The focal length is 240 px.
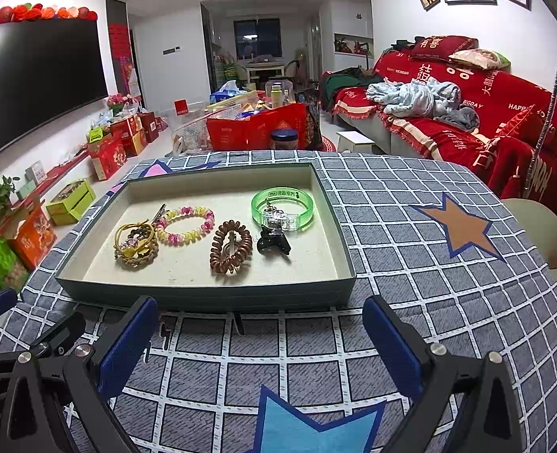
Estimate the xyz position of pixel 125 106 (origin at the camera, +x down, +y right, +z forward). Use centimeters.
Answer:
(-140.9, -174.6, 215.4)

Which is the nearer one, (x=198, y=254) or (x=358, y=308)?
(x=358, y=308)

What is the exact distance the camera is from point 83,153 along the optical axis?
157.2cm

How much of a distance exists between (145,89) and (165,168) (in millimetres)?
4763

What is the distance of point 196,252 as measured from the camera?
245mm

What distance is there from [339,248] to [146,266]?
19.8 cm

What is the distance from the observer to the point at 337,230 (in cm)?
23.1

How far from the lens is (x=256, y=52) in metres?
4.560

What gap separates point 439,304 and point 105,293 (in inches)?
12.25

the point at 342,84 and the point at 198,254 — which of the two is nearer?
the point at 198,254

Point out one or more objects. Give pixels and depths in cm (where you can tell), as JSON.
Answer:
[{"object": "shallow grey-green tray", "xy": [202, 295], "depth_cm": 17.5}, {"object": "pink-and-yellow spiral band", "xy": [186, 225]}, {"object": "red-covered sofa", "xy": [483, 125]}, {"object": "green translucent bangle", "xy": [282, 204]}, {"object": "brown spiral hair tie", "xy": [230, 247]}]

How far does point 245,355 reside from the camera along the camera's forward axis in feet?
0.531

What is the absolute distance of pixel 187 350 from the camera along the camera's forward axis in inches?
6.40

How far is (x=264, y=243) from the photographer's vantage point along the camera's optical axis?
24.1 cm

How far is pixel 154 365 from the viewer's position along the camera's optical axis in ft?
0.487

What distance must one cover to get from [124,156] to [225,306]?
252.3cm

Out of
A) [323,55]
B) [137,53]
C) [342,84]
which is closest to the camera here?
[342,84]

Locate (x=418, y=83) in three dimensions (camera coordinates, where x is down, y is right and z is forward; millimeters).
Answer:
(-975, 987, 1252)
